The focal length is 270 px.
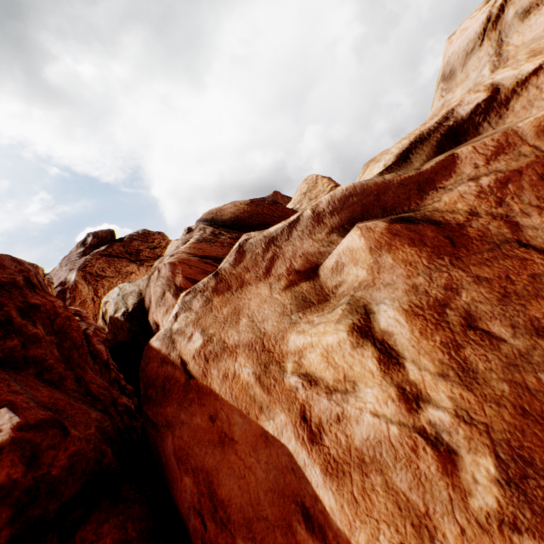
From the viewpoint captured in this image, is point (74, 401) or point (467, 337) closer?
point (467, 337)

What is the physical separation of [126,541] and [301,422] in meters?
2.57

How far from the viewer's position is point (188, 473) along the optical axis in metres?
4.07

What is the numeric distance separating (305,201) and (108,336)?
39424mm

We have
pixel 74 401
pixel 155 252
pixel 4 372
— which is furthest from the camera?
pixel 155 252

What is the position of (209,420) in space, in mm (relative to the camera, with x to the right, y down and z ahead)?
(-1018, 2418, 4434)

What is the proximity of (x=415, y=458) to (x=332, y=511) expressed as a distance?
1.14 metres

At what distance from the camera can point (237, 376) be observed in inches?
178

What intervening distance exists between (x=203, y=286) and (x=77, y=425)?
322 centimetres

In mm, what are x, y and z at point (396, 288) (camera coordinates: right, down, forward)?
(1804, 240, 3939)

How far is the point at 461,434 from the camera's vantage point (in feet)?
9.51

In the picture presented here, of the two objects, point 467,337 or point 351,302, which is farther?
point 351,302

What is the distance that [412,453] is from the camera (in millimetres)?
3033

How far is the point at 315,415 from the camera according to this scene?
3.70 m

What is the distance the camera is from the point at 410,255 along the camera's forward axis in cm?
403

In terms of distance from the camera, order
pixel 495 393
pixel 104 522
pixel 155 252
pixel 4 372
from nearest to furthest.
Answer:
pixel 495 393, pixel 104 522, pixel 4 372, pixel 155 252

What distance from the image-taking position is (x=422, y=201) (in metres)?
4.48

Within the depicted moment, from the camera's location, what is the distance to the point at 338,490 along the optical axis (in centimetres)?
322

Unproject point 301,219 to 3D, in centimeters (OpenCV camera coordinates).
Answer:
(59, -106, 550)

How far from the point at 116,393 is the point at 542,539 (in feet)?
24.8

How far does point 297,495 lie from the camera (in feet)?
11.4

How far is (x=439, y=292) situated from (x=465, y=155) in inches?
90.4

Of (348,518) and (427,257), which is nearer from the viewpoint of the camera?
(348,518)
